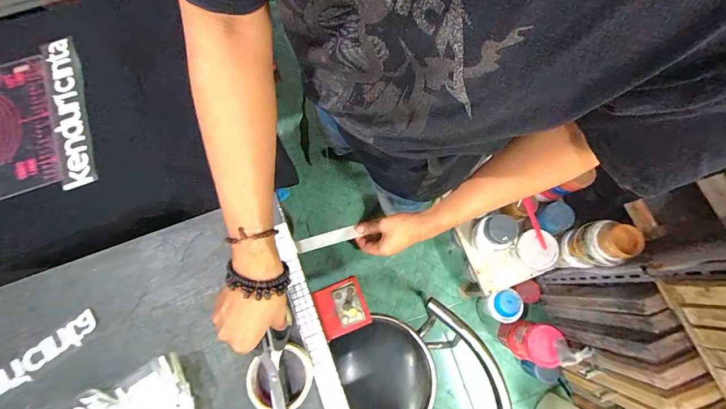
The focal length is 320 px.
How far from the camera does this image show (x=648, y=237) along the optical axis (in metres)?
0.92

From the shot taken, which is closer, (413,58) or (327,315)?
(413,58)

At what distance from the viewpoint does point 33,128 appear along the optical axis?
0.55 m

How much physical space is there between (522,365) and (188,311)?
1293 mm

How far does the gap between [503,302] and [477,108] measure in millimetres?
1135

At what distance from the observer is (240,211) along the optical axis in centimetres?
33.8

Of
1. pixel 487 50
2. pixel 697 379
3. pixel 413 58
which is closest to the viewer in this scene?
pixel 487 50

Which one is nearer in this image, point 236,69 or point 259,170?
point 236,69

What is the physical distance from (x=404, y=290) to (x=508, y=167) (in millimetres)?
1047

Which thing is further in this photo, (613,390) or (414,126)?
(613,390)

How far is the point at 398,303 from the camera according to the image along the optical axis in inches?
52.79

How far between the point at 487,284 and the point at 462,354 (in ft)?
1.39

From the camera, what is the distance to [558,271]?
115.0cm

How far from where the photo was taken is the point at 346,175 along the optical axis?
1.45 metres

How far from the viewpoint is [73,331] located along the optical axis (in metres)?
0.48

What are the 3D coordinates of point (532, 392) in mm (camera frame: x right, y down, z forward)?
(673, 749, 1270)

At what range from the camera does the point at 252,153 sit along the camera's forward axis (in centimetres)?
33.2

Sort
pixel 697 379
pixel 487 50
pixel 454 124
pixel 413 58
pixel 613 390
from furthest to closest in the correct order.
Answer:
pixel 613 390 > pixel 697 379 > pixel 454 124 > pixel 413 58 > pixel 487 50

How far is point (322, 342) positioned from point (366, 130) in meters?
0.32

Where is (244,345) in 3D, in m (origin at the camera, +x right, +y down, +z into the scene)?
(-0.141, 0.169, 0.381)

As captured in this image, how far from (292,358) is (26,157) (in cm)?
55.8

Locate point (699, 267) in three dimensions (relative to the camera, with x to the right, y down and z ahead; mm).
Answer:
(732, 137, 694)

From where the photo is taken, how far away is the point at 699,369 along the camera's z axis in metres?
0.76
